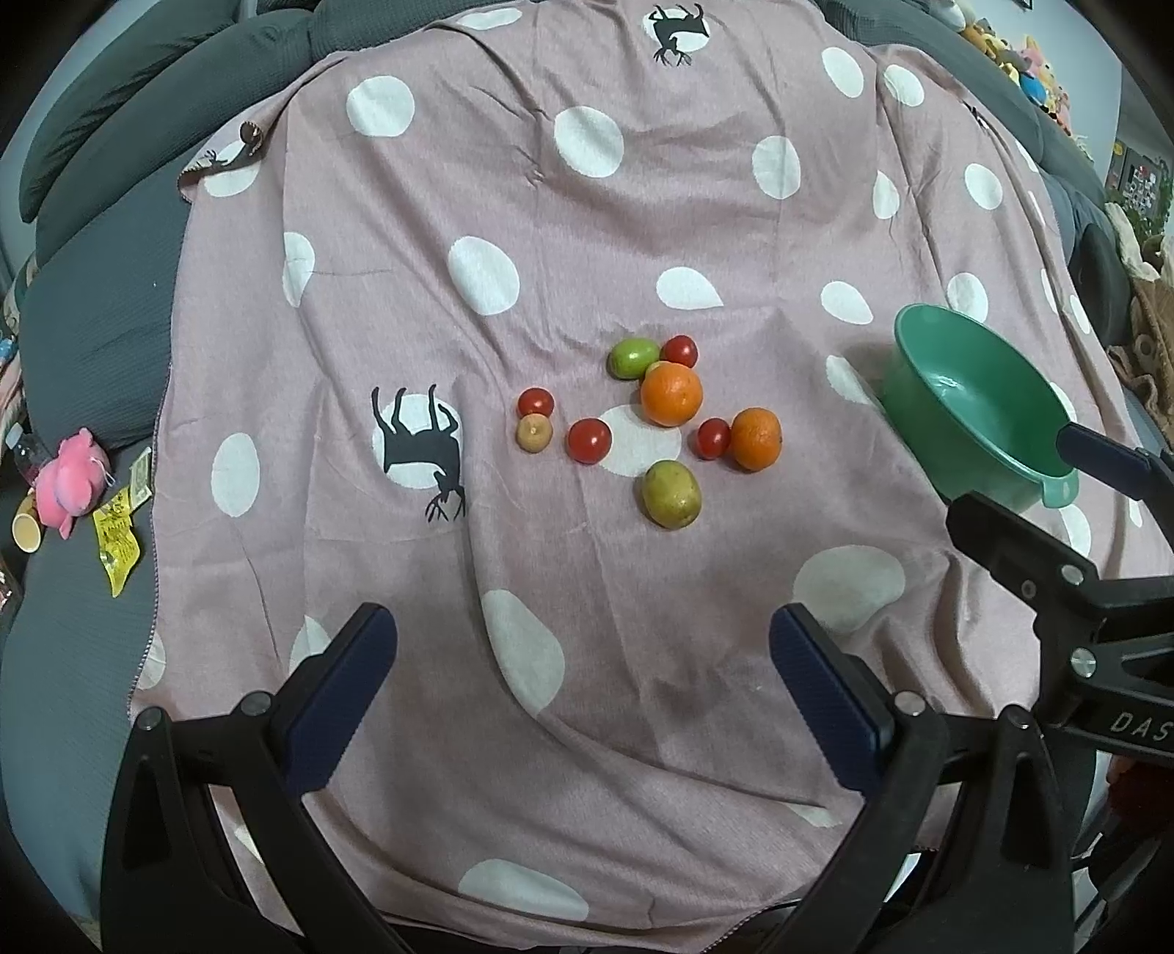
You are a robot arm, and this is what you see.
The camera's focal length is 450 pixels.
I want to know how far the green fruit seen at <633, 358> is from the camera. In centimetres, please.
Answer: 34.8 centimetres
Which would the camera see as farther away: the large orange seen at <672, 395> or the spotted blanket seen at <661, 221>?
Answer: The spotted blanket
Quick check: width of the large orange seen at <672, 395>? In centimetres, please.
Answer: 4.6 centimetres
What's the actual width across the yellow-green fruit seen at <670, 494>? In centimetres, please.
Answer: 3.6 centimetres
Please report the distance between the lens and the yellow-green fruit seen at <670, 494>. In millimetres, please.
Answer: 259 millimetres
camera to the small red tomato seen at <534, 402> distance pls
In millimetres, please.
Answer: 328 millimetres
